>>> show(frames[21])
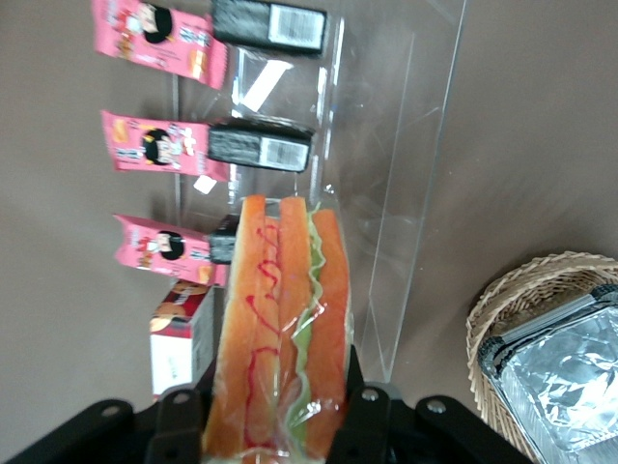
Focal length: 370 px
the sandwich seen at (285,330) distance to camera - 129 mm.
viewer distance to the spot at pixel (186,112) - 392 mm.
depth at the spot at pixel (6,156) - 422 mm.
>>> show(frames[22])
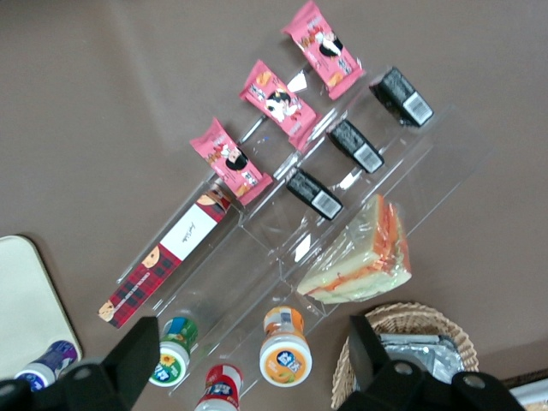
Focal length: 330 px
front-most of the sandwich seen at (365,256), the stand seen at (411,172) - The sandwich.
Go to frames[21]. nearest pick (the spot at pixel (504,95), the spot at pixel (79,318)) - The spot at pixel (504,95).
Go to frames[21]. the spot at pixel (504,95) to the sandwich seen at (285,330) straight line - 352 mm.
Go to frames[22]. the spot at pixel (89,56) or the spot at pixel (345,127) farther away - The spot at pixel (89,56).
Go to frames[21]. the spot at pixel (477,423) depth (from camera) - 93 mm.
